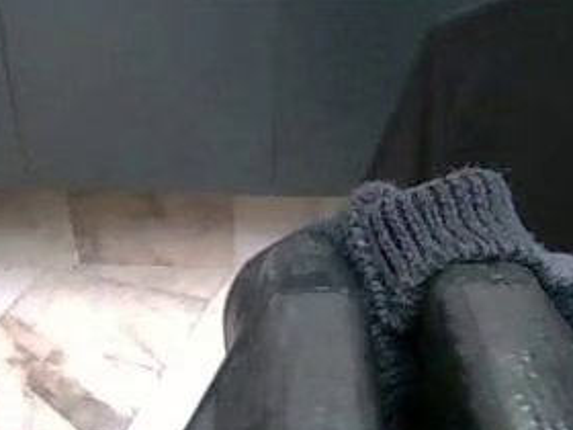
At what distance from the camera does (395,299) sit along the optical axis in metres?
0.077

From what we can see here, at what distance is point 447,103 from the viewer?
0.520 meters

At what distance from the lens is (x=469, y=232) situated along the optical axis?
0.273 ft

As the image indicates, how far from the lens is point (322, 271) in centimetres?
7.7

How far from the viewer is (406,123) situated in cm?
55.3

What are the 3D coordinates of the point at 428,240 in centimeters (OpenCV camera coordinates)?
(1.4, 0.3, 8.2)

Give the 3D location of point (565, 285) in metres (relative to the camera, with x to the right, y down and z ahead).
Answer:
(0.028, 0.007, 0.082)

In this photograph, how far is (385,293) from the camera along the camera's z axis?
78mm

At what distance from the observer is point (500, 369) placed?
6.5 centimetres

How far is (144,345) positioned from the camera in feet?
4.334

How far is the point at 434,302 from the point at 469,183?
0.019 metres

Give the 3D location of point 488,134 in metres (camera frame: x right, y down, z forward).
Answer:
(0.120, -0.048, 0.500)

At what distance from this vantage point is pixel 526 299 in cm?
7.3
